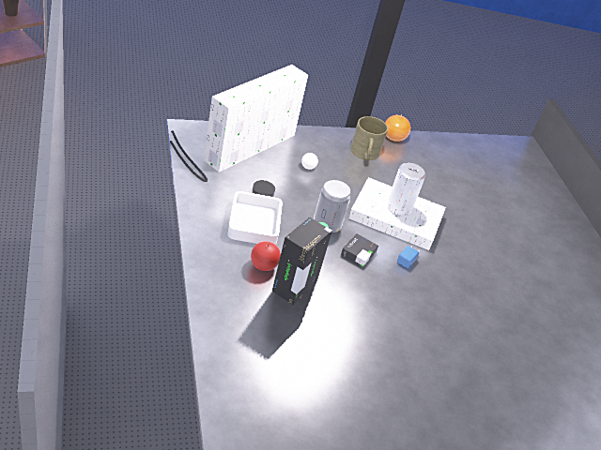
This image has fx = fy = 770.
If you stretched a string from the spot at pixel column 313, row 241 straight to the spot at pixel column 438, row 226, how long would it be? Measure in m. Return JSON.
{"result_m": 0.46}
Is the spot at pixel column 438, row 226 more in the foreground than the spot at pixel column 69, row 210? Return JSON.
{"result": true}
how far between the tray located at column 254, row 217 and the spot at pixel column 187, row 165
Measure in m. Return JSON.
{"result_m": 0.24}
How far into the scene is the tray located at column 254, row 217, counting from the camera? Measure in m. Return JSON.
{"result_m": 1.86}
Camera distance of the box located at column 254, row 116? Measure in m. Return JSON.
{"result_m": 1.94}
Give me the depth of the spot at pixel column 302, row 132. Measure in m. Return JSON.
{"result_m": 2.17}
